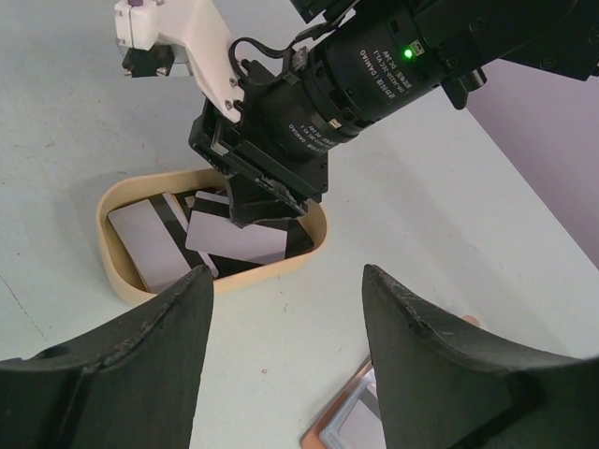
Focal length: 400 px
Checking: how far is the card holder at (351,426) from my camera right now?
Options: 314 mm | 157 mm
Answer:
314 mm
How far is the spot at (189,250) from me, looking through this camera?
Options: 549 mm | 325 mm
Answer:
325 mm
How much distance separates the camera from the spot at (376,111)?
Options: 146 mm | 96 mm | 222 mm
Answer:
222 mm
